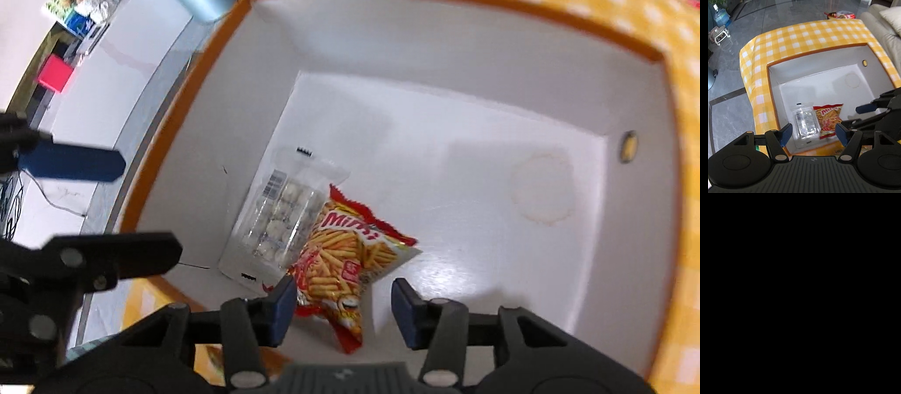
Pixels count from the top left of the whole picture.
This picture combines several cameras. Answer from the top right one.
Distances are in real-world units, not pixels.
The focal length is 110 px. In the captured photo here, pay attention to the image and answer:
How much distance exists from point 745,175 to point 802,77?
0.328 metres

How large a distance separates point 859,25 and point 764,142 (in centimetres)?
65.8

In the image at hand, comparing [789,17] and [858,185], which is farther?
[789,17]

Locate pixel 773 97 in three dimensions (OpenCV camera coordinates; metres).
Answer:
(-0.068, 0.001, 0.233)

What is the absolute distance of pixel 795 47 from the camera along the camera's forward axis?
40.8 cm

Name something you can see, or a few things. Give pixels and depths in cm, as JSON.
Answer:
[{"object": "yellow checked tablecloth", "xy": [807, 37], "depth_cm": 42.7}, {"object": "white box", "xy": [869, 53], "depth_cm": 26.7}]

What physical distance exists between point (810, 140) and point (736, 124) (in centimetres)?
71.1

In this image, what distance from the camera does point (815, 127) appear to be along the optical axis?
0.283m

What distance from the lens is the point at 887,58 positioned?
37.2cm

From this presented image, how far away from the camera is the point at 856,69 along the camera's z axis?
0.354m

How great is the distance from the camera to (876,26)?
0.514 metres

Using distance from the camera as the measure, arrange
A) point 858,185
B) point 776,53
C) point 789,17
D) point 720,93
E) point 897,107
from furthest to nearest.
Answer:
point 789,17 → point 720,93 → point 776,53 → point 897,107 → point 858,185

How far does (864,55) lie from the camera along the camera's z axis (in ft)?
0.966

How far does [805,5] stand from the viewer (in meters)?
1.307

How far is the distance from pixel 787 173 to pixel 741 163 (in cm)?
2.8

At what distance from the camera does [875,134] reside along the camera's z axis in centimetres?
8.0

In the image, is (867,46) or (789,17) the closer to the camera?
(867,46)

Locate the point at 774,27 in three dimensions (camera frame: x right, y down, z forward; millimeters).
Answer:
(-373, -831, 1111)
